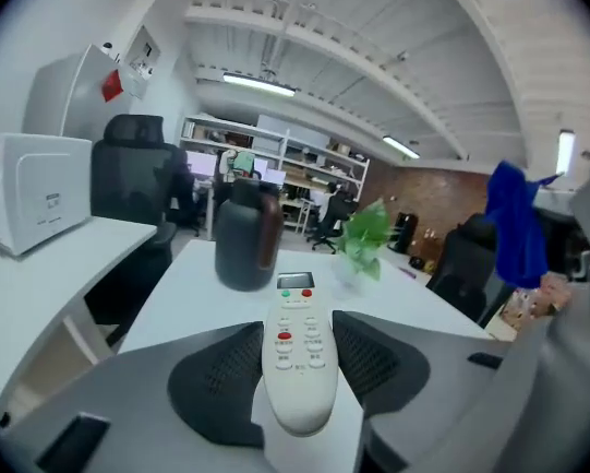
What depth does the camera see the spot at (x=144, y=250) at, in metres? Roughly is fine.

0.42 metres

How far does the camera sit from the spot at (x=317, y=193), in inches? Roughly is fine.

112 inches

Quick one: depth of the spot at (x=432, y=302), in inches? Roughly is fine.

16 inches

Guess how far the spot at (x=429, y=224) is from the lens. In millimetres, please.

3475 millimetres

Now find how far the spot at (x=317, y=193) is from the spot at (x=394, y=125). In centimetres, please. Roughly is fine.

240 centimetres

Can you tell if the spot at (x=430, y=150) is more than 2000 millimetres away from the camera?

yes

